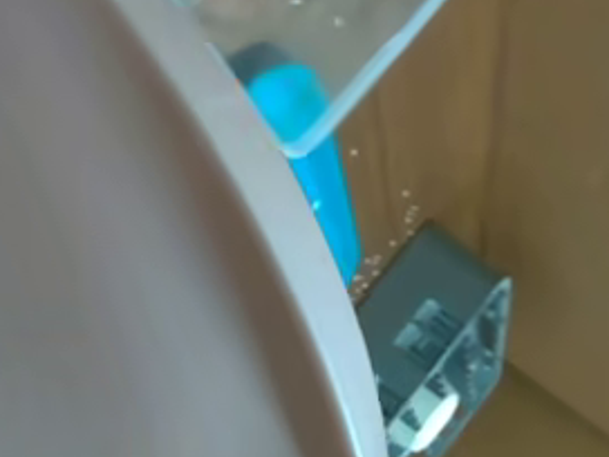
Need the farther of the spot at 417,39 and the spot at 513,75 from the camera.
A) the spot at 417,39 B) the spot at 513,75
Answer: B)
Need the farther of the spot at 511,209 and the spot at 473,48 from the camera.
A) the spot at 473,48 B) the spot at 511,209
Answer: B)
Need the farther of the spot at 415,240 and the spot at 554,92 from the camera.
A) the spot at 554,92 B) the spot at 415,240
Answer: B)
Depth estimate for the spot at 457,332, please.
A) 114.6 cm B) 70.9 cm
Answer: B)
Please estimate how far the spot at 417,39 lies from the spot at 513,75.
A) 18.8 cm B) 10.5 cm
Answer: A)
